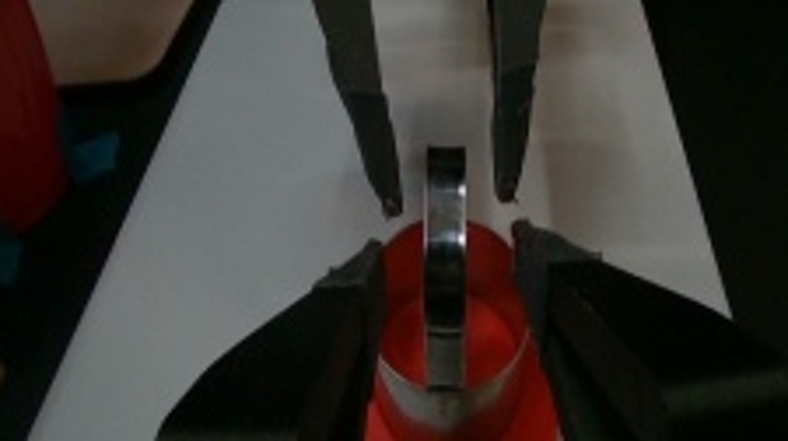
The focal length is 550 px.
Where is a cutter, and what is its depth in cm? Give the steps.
Pixel: (446, 320)
Endpoints: (425, 271), (464, 271)
Span in pixels = 464 - 425 = 39 px
True span ~ 1.0 cm
Distance = focal length * true span / span in pixels = 550 * 1.0 / 39 = 14.1 cm
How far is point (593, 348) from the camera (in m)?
0.095
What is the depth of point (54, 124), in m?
0.254
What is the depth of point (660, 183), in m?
0.249
